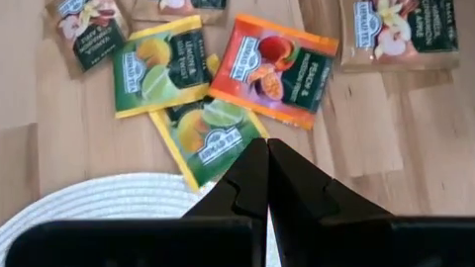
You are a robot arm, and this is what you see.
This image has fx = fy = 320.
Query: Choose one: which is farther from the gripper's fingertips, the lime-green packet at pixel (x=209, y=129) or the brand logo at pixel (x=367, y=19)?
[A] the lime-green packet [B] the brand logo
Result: B
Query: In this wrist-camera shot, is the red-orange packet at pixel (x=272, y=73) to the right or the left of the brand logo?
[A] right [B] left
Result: B
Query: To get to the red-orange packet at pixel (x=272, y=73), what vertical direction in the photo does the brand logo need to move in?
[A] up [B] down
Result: B
